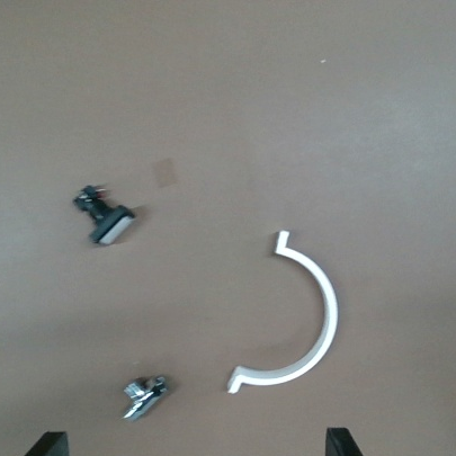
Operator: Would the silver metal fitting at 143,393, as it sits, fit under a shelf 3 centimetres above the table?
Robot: yes
